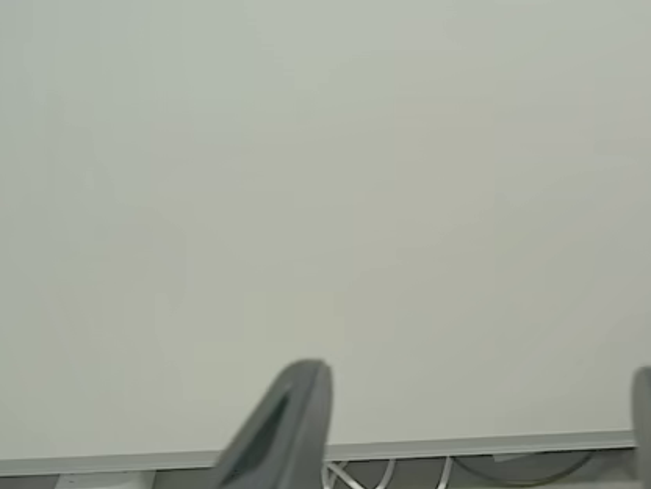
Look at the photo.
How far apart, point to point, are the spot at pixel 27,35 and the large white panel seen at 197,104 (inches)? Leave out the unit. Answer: 5.2
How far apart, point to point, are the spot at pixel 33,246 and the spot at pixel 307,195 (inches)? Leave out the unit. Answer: 9.9
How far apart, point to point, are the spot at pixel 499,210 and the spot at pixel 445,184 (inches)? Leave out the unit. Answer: 1.9
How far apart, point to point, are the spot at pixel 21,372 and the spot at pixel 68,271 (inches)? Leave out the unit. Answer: 5.2
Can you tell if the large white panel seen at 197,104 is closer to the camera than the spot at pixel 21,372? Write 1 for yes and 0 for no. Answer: 1
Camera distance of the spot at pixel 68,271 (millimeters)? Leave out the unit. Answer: 732
